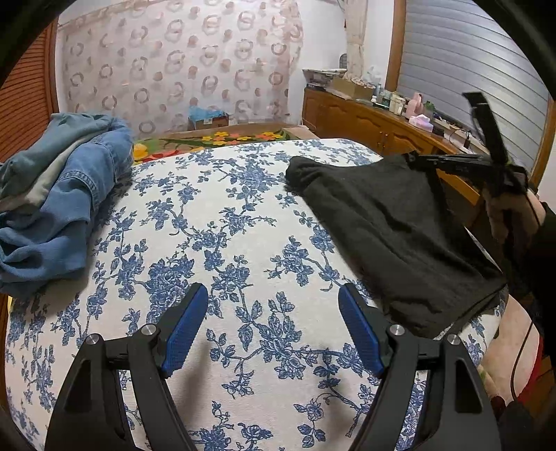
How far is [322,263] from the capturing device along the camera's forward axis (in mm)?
193

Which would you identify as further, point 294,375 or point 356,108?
point 356,108

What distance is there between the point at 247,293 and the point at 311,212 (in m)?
0.125

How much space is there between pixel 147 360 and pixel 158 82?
2071mm

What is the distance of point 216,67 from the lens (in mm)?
1443

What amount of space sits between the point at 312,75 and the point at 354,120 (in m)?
0.795

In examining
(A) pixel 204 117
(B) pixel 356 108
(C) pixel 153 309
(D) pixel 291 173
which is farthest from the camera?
(A) pixel 204 117

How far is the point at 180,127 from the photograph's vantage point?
1.690m

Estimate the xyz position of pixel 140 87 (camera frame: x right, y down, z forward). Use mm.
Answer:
(-1131, -1263, 1273)

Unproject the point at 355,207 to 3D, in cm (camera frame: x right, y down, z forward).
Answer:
(8.9, -2.8, 21.9)

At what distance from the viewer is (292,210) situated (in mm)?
244

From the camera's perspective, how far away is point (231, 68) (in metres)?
1.495

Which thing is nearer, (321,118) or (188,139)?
(188,139)

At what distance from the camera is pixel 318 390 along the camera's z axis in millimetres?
113

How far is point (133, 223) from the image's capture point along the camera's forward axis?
8.11 inches

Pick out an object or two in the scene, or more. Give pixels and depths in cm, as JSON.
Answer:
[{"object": "blue-flowered sheet", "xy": [222, 243], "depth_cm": 20.0}, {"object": "wooden dresser", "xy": [375, 121], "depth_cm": 127.2}, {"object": "black pants", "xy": [389, 226], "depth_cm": 21.6}]

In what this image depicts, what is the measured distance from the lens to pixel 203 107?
5.438 feet

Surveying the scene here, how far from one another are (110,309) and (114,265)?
4.9 centimetres
